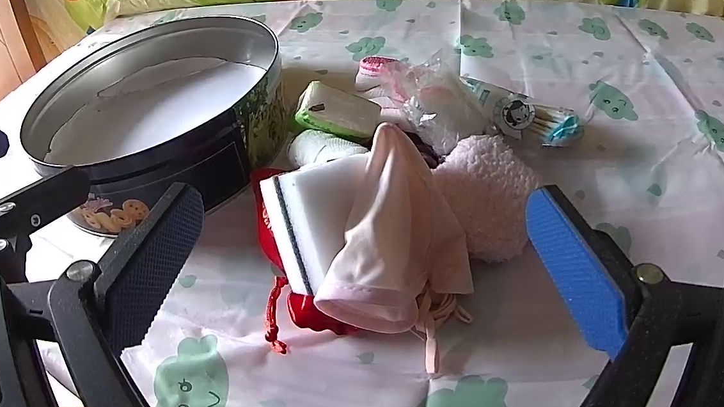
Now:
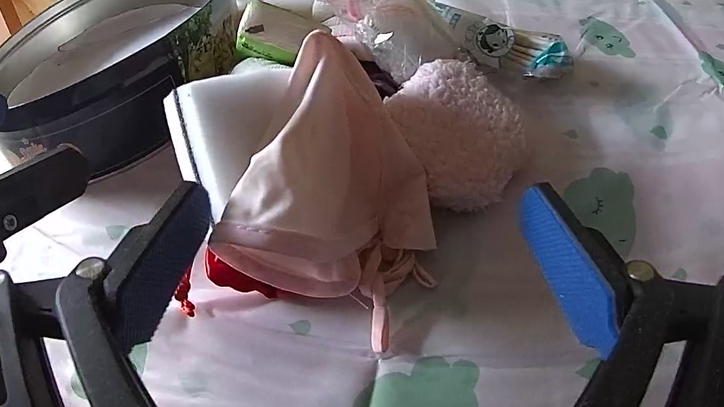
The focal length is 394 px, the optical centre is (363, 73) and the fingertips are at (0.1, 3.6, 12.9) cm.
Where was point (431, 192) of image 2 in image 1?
[469, 249]
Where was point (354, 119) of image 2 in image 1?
[414, 197]
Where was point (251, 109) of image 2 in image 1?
[340, 194]
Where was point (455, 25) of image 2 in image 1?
[484, 101]
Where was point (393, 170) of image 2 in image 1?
[440, 233]
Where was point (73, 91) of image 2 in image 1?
[143, 156]
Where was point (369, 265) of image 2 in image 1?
[423, 307]
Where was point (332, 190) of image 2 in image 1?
[401, 253]
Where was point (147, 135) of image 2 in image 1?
[210, 194]
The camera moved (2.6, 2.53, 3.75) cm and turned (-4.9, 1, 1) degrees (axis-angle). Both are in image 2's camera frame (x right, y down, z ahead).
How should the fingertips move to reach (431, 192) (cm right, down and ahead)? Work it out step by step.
In image 1: (469, 249)
Lens distortion: too large to triangulate
Depth ~ 16.5 cm
Right of the camera ~ 3.0 cm
Down from the camera ~ 5.2 cm
From the fingertips = (right, down, depth) - fingertips = (3.0, 5.2, 16.5) - (0.1, 3.6, 12.9) = (2.9, 1.6, 3.6) cm
Is that point where the fingertips would close? no
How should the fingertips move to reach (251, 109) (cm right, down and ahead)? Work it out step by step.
In image 1: (340, 194)
Lens distortion: small
Corrected for the turn = (340, 194) rotated by (4.9, -1, -1) degrees = (335, 159)
Parallax in x = 335 - 251 = 84 px
Pixels from centre = 335 - 363 = -28 px
Depth = (focal length * move right - pixels from centre * move ahead) / parallax = (394 * 2.6 - (-28) * 3.75) / 84 = (1024.4 - (-105)) / 84 = 1129.4 / 84 = 13.4 cm
Right of the camera = (x - centre x) * depth / focal length = (251 - 363) * 13.4 / 394 = -3.8 cm
Down from the camera = (y - centre y) * depth / focal length = (109 - 73) * 13.4 / 394 = 1.2 cm
From the fingertips = (right, down, depth) - fingertips = (-3.8, 1.2, 13.4) - (0.1, 3.6, 12.9) = (-3.9, -2.4, 0.5) cm
Is that point where the fingertips would close? no
